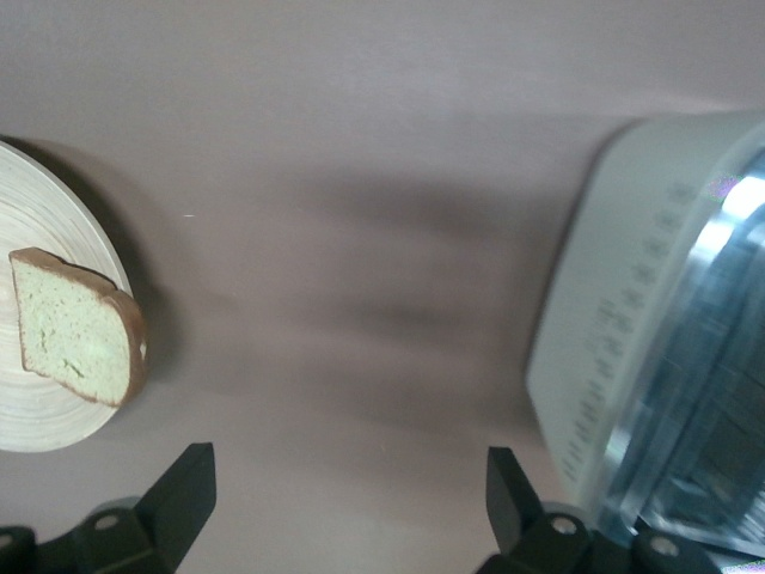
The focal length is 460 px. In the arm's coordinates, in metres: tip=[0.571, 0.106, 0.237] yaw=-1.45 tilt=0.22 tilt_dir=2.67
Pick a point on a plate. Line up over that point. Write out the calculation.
Plate: at (43, 417)
Spot straight below the gripper: (404, 278)
Gap right in the image ≈ -0.348 m
Gap up in the image ≈ -0.142 m
Image right, in the arm's axes = (cos(yaw), sin(yaw)) = (cos(-1.45), sin(-1.45)) = (0.121, -0.993)
Image up, in the arm's axes = (-sin(yaw), cos(yaw)) = (0.993, 0.121)
Move = gap right × image right + gap up × image up = -0.348 × (0.121, -0.993) + (-0.142) × (0.993, 0.121) = (-0.183, 0.328) m
Goal = tip + move = (0.571, 0.106) + (-0.183, 0.328) = (0.388, 0.434) m
Length of the move = √((-0.183)² + 0.328²) = 0.376 m
Lined up to begin with (within 0.02 m)? 0.376 ≥ 0.02, so no
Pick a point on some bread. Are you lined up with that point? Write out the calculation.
Bread: at (80, 328)
Spot straight below the gripper: (404, 278)
Gap right in the image ≈ -0.269 m
Gap up in the image ≈ -0.037 m
Image right, in the arm's axes = (cos(yaw), sin(yaw)) = (cos(-1.45), sin(-1.45)) = (0.121, -0.993)
Image up, in the arm's axes = (-sin(yaw), cos(yaw)) = (0.993, 0.121)
Move = gap right × image right + gap up × image up = -0.269 × (0.121, -0.993) + (-0.037) × (0.993, 0.121) = (-0.069, 0.263) m
Goal = tip + move = (0.571, 0.106) + (-0.069, 0.263) = (0.502, 0.369) m
Length of the move = √((-0.069)² + 0.263²) = 0.272 m
Lined up (within 0.02 m)? 0.272 ≥ 0.02, so no
